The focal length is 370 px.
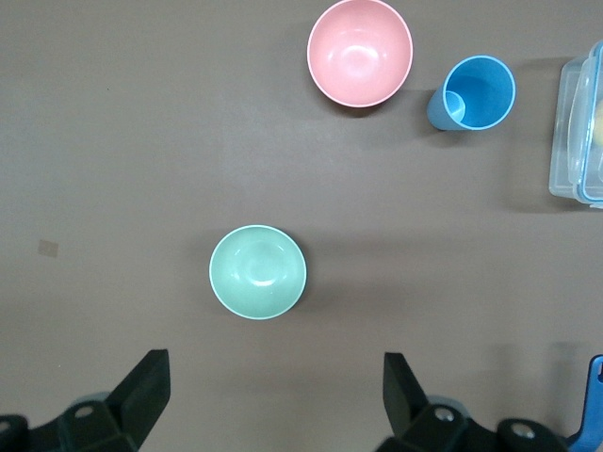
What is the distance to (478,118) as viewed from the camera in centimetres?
48.0

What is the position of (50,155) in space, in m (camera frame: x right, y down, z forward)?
(-0.384, -0.109, 0.547)

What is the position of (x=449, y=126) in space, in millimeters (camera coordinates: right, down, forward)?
(189, -131, 471)

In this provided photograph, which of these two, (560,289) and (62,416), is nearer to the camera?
(62,416)

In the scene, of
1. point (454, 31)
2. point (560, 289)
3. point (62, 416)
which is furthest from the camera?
point (560, 289)

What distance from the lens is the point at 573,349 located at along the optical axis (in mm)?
564

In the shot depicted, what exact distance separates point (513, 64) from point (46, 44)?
676 mm

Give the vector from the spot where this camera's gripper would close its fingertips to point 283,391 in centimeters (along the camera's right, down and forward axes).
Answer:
(-2.3, 20.5, 42.2)

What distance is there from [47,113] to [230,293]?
1.259 feet

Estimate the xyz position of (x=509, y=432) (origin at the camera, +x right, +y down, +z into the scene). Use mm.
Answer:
(54, 54, 95)

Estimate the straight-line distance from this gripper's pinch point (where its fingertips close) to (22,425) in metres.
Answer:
0.092

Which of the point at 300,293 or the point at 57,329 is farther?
the point at 57,329

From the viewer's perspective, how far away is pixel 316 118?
20.91 inches

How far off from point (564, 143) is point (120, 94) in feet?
2.107

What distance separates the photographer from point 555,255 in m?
0.547

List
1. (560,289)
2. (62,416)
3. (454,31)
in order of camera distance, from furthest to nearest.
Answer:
(560,289) → (454,31) → (62,416)

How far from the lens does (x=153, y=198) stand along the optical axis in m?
0.552

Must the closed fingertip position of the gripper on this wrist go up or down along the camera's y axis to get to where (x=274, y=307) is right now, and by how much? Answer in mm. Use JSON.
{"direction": "down", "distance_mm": 56}

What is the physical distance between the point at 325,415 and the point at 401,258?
285mm

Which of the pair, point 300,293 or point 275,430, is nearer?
point 300,293

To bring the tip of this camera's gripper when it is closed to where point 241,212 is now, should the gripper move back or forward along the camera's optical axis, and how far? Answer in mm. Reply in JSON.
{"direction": "forward", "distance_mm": 389}

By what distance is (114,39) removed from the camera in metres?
0.524

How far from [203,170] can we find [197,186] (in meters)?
0.026

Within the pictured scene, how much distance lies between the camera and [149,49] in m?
0.525

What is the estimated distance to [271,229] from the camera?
1.714 feet

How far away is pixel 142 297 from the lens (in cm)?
57.2

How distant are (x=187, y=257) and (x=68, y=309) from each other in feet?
0.704
